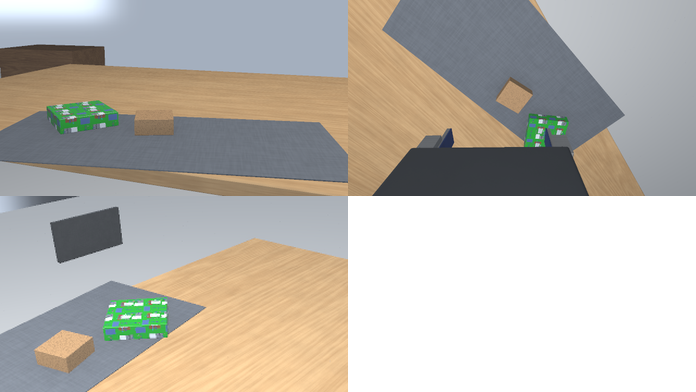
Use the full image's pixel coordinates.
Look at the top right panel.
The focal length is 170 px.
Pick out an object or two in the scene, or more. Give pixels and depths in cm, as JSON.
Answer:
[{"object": "box", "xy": [514, 95], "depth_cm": 47.9}]

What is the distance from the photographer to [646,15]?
1.050m

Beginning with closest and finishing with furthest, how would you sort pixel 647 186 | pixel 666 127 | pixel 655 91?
pixel 655 91, pixel 666 127, pixel 647 186

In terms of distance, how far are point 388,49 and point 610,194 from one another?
968 millimetres

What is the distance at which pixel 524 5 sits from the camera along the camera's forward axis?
410 mm

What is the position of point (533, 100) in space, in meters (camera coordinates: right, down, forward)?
(0.036, 0.008, 0.525)

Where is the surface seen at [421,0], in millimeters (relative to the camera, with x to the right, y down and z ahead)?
(-238, -230, 400)

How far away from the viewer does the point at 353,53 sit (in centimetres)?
45.1

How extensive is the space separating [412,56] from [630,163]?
1.925m

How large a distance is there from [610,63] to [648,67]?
277mm

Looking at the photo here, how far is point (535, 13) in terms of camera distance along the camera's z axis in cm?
41.8

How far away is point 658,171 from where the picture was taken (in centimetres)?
168.0

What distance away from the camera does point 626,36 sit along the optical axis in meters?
1.103

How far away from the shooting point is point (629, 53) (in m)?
1.154

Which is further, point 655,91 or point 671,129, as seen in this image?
point 671,129

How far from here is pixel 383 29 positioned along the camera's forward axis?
42.6 cm

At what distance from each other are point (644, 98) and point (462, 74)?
139.1cm
